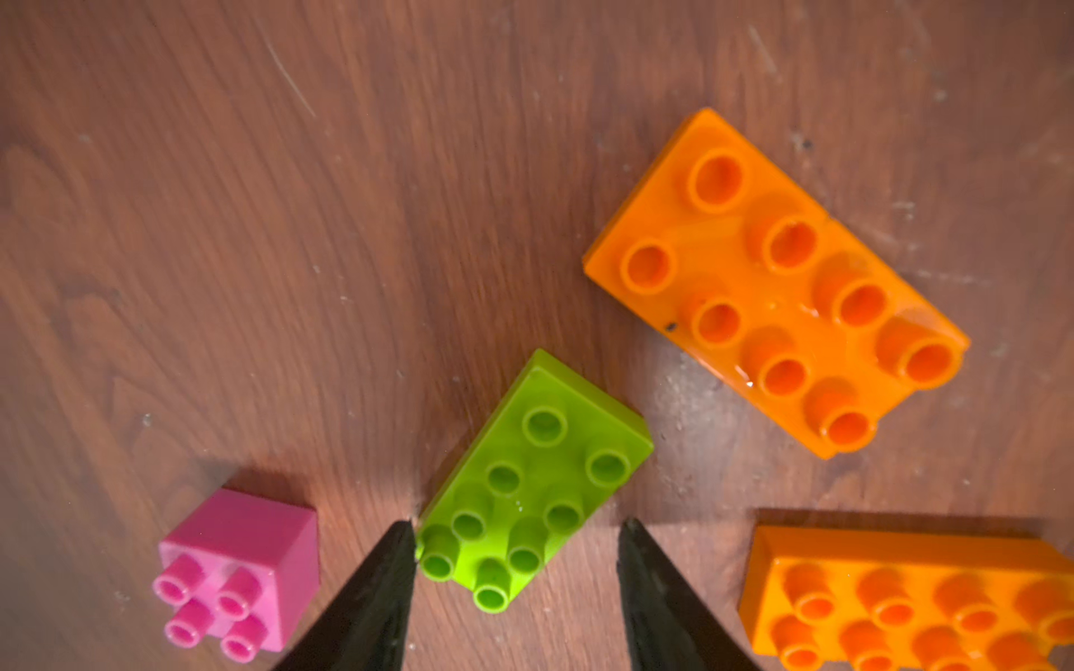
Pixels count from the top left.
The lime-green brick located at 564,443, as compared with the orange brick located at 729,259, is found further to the left in the image.
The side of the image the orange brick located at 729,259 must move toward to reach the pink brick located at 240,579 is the left.
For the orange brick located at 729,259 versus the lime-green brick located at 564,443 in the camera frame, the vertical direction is up.
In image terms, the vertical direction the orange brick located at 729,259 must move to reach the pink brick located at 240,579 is down.
